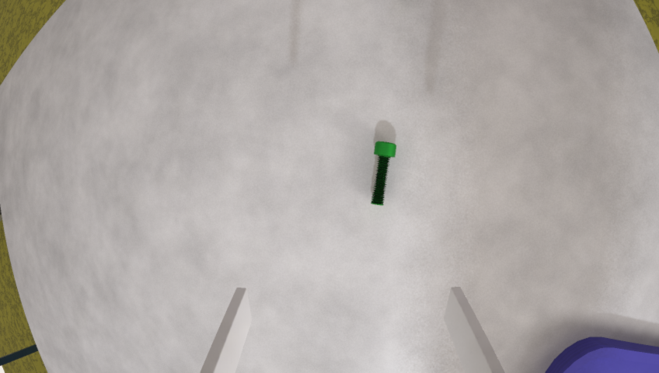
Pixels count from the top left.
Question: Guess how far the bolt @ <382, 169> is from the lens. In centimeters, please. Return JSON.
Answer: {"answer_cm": 18.3}

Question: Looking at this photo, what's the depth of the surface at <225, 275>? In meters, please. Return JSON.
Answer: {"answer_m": 0.219}

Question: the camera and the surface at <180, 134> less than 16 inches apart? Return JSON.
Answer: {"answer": true}

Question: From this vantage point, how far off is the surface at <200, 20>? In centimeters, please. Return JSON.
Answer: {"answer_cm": 22.2}

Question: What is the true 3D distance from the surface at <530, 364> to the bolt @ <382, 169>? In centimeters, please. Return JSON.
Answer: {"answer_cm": 16.6}

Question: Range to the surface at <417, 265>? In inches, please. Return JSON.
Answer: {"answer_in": 7.4}

